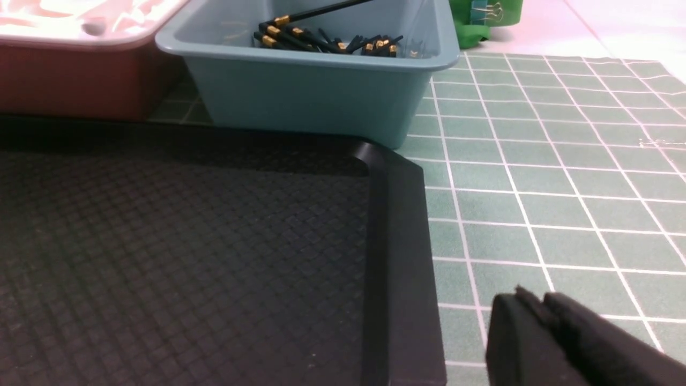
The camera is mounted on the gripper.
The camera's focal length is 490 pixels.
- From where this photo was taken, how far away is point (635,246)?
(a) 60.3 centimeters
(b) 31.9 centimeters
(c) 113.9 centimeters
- b
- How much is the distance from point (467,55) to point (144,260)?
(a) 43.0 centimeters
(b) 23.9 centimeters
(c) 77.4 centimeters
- a
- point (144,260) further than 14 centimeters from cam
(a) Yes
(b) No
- a
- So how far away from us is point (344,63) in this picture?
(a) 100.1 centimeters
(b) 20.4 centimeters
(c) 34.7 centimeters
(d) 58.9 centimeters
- c
